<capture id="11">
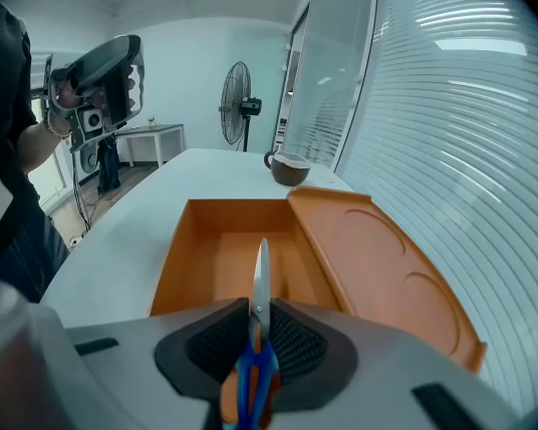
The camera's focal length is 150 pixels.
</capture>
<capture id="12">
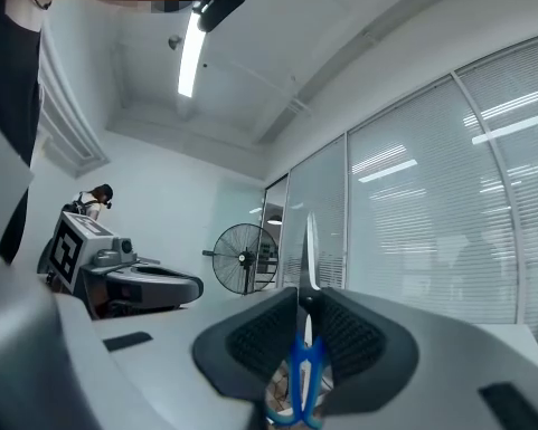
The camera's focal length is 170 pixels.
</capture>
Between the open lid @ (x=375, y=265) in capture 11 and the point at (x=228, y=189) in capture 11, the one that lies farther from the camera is the point at (x=228, y=189) in capture 11.
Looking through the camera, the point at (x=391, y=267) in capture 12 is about 807 mm away.
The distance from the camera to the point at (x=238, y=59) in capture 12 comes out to 1676 mm.
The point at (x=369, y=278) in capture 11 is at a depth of 100 mm.
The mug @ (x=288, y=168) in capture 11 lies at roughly 355 mm from the camera.
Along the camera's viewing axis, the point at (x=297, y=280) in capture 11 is 161 mm out.
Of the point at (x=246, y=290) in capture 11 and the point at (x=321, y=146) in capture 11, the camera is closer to the point at (x=246, y=290) in capture 11.
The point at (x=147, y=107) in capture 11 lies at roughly 1662 mm from the camera.
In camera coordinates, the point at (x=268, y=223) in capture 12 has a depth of 2870 mm.
